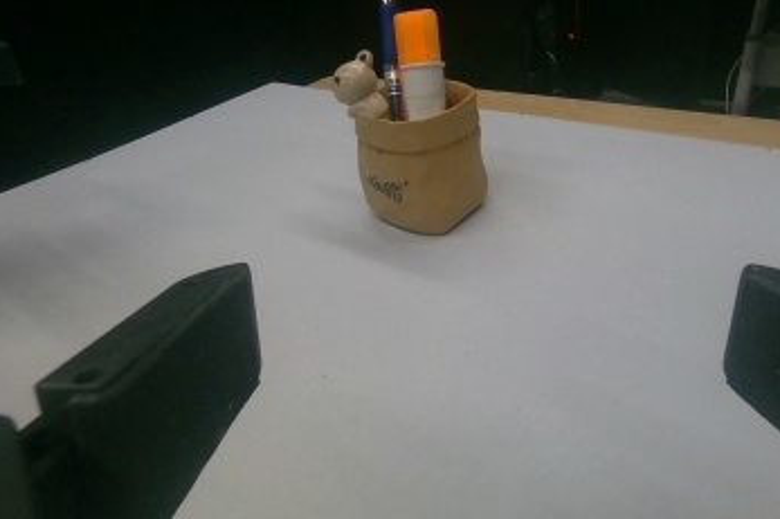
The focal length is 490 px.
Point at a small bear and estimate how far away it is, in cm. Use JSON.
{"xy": [354, 75], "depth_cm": 27.9}
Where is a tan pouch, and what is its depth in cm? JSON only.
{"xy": [423, 180], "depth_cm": 28.6}
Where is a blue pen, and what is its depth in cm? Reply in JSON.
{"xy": [392, 10], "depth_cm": 31.0}
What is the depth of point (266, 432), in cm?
20.7
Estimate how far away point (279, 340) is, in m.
0.253
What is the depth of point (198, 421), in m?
0.069
